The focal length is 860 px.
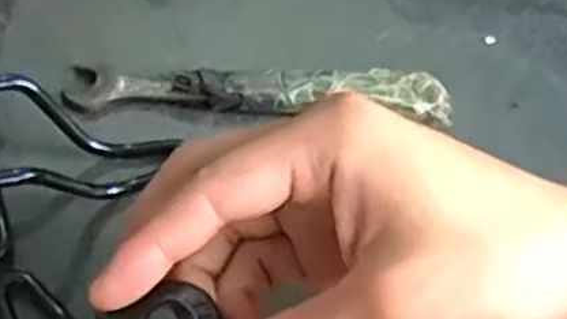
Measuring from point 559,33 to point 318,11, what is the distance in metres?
0.117

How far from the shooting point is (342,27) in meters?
0.417

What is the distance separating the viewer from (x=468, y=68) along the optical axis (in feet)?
1.318

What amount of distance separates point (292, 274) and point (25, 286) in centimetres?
11.3

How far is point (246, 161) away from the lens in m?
0.250

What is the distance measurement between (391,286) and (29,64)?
0.237m

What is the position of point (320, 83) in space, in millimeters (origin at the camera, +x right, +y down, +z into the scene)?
(16, -33, 379)

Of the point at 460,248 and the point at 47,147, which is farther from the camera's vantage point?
the point at 47,147

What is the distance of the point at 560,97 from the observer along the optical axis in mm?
391

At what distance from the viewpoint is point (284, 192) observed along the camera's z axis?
24.9 cm

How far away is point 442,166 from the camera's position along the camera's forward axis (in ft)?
0.803

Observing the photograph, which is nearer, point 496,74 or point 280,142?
point 280,142

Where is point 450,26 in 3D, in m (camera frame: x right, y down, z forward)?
(0.081, -0.065, 0.419)

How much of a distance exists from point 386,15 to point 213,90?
0.334ft

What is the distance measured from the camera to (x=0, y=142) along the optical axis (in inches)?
14.77

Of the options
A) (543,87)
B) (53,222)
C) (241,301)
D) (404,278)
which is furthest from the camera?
(543,87)

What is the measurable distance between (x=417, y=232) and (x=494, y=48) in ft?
0.657

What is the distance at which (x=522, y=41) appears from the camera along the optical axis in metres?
0.415

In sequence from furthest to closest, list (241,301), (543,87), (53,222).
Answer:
(543,87) → (53,222) → (241,301)

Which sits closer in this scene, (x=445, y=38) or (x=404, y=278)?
(x=404, y=278)

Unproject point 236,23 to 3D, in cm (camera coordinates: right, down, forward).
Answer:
(-2.3, -6.6, 41.8)

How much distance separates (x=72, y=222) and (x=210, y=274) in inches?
3.57

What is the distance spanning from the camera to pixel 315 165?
0.245 metres
